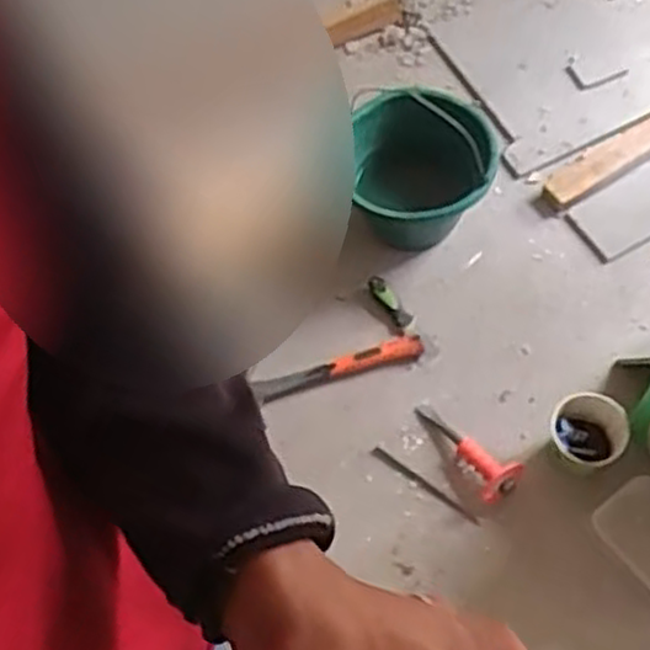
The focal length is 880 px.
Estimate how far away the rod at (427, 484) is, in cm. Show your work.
Edges: (373, 449), (478, 522)
Actual size ≈ 19.9 cm
Size in pixels = √((478 − 373)² + (522 − 449)²) = 128 px
Distance from the camera = focal length × actual size ÷ size in pixels = 880 × 19.9 ÷ 128 = 136.8 cm
